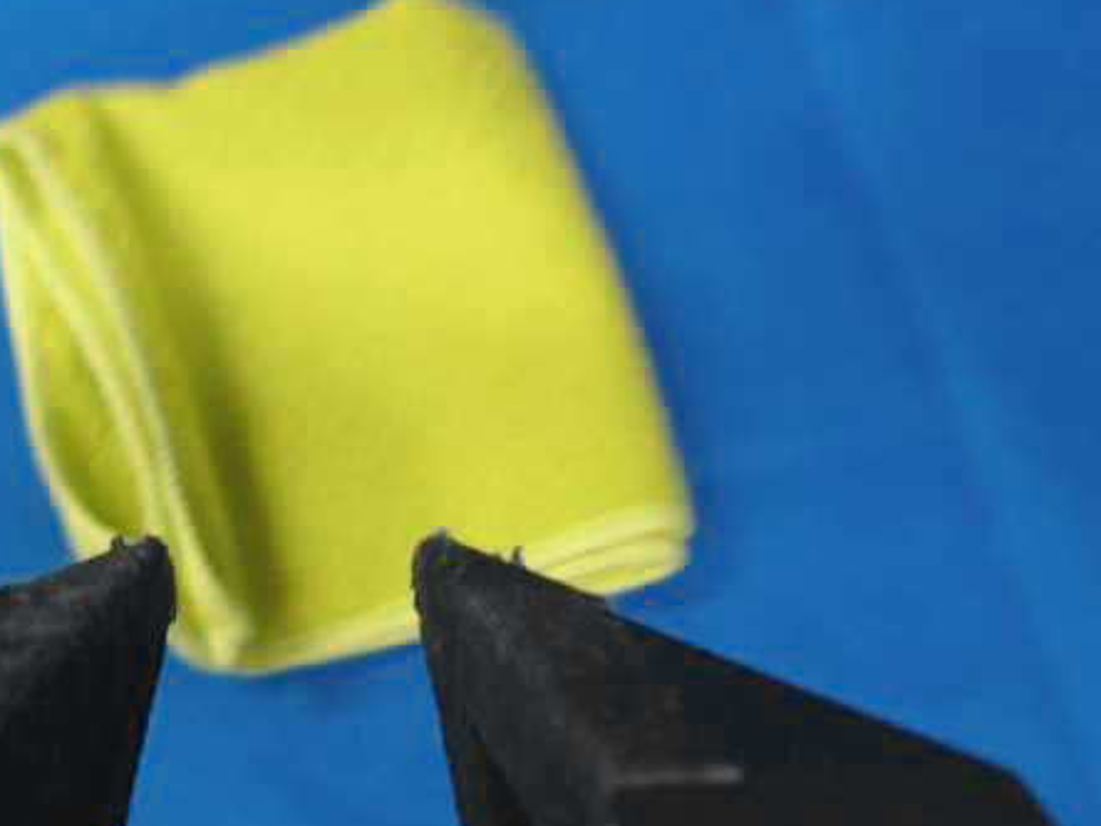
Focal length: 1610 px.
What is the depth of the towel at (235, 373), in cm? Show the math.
Physical span ≈ 14.5 cm
Endpoints: (31, 435), (613, 260)
Span in the image = √((613 − 31)² + (435 − 260)²) = 608 px
Distance = focal length × physical span / span in the image = 1610 × 14.5 / 608 = 38.4 cm
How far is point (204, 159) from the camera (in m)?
0.393
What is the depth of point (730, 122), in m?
0.411
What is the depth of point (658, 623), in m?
0.360
